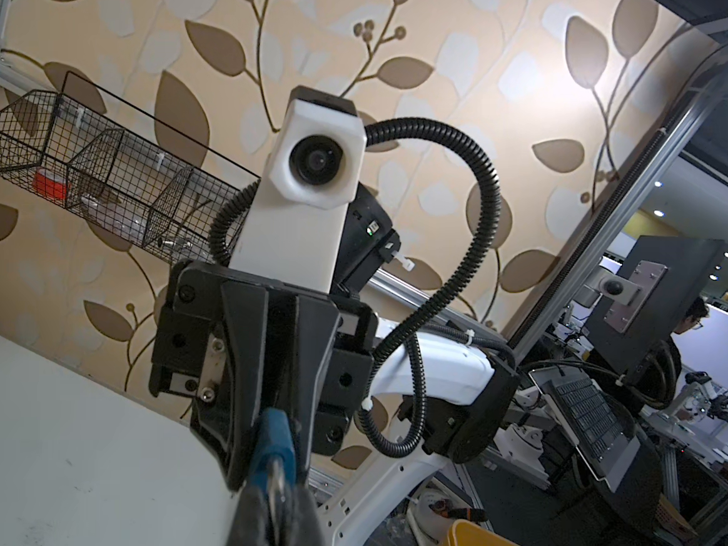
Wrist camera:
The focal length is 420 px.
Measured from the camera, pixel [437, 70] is sixty-nine centimetres away.
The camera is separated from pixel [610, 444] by eighty-four centimetres.
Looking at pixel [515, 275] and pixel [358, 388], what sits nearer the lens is pixel [358, 388].
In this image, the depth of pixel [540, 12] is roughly sixty-nine centimetres.
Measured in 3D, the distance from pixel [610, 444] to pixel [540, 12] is sixty-nine centimetres.
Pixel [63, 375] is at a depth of sixty-seven centimetres.
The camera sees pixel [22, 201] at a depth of sixty-six centimetres.
